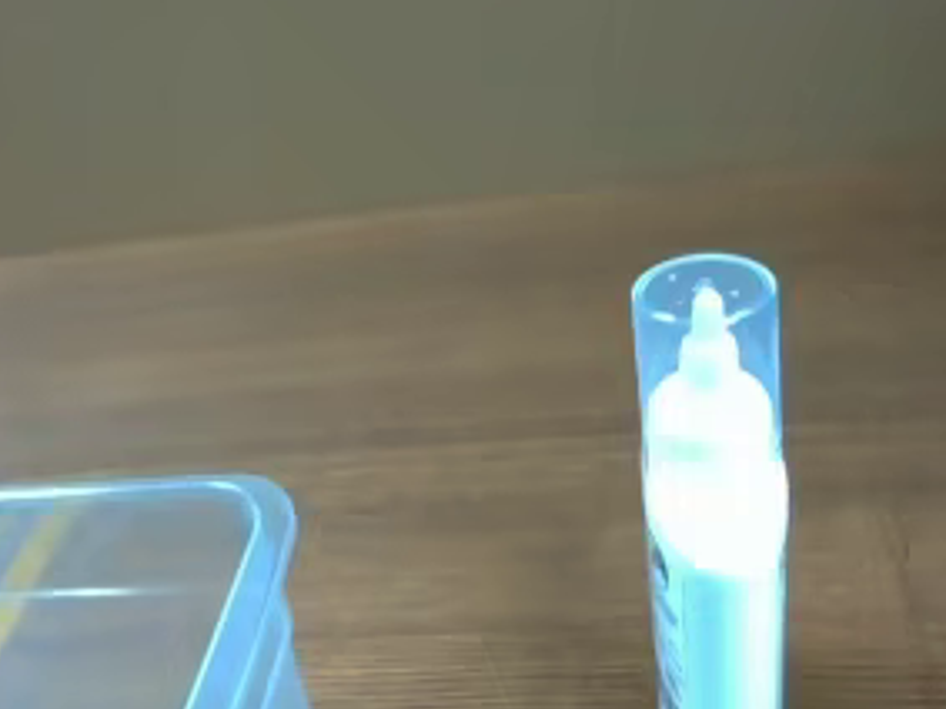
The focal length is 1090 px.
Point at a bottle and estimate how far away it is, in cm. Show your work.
Position in the image: (706, 295)
Opposite edges: (650, 534), (787, 527)
Size in pixels = √((787 − 650)² + (534 − 527)²) = 137 px
True size ≈ 2.8 cm
Distance = focal length × true size ÷ size in pixels = 1090 × 2.8 ÷ 137 = 22.3 cm
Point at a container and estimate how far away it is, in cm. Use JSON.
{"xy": [61, 603], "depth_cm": 29.6}
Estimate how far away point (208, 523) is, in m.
0.268
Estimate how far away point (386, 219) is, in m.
0.613
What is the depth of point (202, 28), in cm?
57.2
